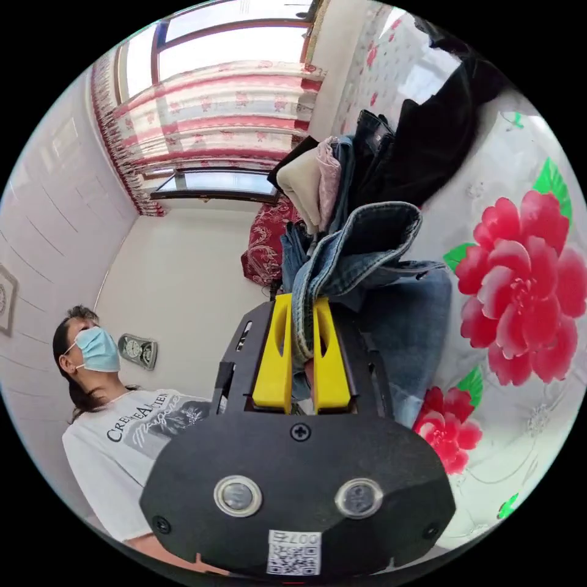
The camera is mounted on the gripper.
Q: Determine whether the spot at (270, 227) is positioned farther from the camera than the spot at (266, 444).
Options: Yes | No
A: Yes
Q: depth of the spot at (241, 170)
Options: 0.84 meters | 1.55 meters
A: 1.55 meters
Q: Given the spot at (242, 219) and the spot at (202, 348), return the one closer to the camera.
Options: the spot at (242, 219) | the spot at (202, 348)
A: the spot at (202, 348)
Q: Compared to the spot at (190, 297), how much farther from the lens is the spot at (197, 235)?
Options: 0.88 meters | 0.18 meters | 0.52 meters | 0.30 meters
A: 0.30 meters
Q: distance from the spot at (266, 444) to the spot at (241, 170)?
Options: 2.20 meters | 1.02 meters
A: 2.20 meters
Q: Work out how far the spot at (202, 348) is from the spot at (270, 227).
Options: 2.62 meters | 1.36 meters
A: 1.36 meters
